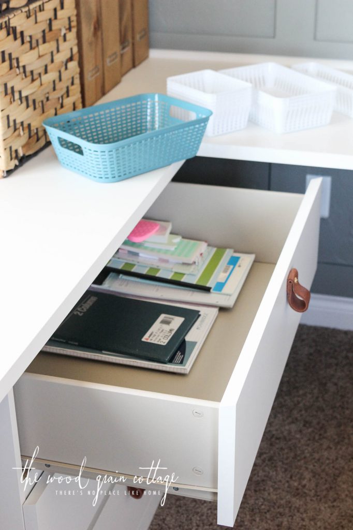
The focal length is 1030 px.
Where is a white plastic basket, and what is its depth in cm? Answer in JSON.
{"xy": [286, 97], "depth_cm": 188.2}
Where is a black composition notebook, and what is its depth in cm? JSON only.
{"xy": [127, 326], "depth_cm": 162.0}
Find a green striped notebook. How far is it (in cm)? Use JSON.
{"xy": [177, 278], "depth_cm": 177.1}
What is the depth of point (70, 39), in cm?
178.8
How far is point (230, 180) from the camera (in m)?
2.098
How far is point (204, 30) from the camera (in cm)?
221.0
